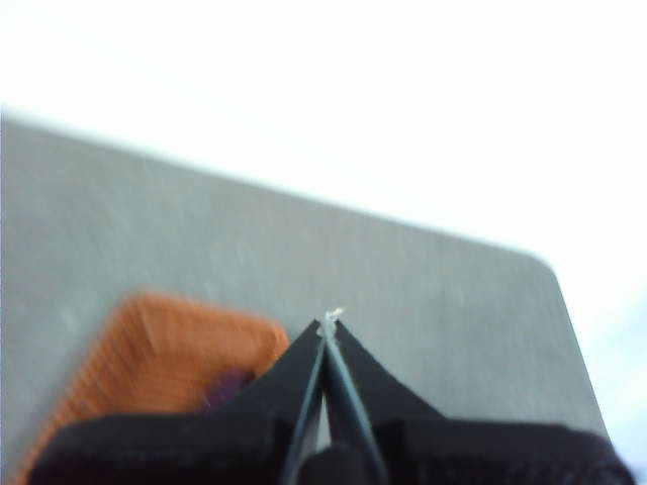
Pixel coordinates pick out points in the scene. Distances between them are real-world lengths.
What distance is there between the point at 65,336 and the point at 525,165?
0.693 m

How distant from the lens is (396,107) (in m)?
0.697

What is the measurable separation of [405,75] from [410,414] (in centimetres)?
65.1

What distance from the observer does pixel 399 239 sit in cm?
79.9

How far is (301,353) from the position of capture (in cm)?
10.4

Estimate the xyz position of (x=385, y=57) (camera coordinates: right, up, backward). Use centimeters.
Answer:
(7.7, 26.2, -65.0)

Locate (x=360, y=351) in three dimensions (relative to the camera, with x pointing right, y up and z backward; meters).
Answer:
(0.007, -0.026, -0.106)

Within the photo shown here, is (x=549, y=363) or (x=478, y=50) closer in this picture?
(x=478, y=50)

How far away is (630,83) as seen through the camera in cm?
63.2

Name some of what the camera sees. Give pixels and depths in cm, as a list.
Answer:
- basket [152,354]: 53.8 cm

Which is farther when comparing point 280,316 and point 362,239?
point 362,239

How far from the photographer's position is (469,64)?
0.642 metres

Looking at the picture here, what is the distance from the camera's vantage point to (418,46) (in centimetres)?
63.5

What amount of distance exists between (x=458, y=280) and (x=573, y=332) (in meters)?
0.194

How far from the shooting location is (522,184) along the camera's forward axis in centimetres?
75.8

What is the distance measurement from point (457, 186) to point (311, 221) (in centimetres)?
25.5

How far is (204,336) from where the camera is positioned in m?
0.544

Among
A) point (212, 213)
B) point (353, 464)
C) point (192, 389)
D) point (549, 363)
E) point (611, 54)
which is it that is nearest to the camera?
point (353, 464)
